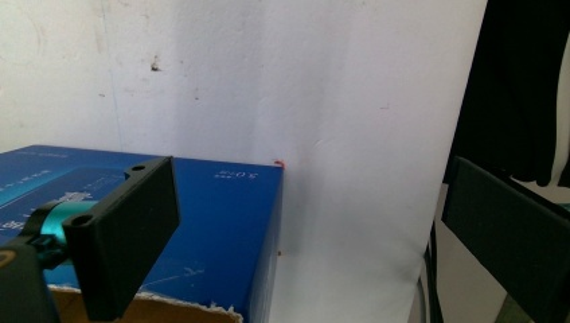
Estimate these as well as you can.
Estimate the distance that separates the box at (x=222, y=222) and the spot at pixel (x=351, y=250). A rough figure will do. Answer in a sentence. The distance from the box at (x=222, y=222) to the spot at pixel (x=351, y=250) is 152 mm.
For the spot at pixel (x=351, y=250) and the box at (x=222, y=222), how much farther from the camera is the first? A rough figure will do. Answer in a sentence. Seen from the camera, the spot at pixel (x=351, y=250) lies further off than the box at (x=222, y=222) by about 105 mm.
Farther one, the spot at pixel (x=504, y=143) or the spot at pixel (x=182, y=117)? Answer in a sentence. Given the spot at pixel (x=504, y=143) and the spot at pixel (x=182, y=117), the farther one from the lens is the spot at pixel (x=504, y=143).
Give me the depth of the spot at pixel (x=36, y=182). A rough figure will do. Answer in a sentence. As far as I can tell, the spot at pixel (x=36, y=182) is 199 mm from the camera.
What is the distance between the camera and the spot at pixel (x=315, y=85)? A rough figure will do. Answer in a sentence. Relative to the camera, the spot at pixel (x=315, y=85) sits at a depth of 233 mm.
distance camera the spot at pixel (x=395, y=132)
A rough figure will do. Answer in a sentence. Measured from the camera, the spot at pixel (x=395, y=132) is 238 mm away.
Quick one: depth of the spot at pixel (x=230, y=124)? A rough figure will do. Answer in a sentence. The spot at pixel (x=230, y=124) sits 249 mm from the camera.
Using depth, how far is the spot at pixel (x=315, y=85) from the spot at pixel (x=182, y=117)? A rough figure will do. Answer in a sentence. The distance of the spot at pixel (x=315, y=85) from the spot at pixel (x=182, y=117) is about 117 mm.
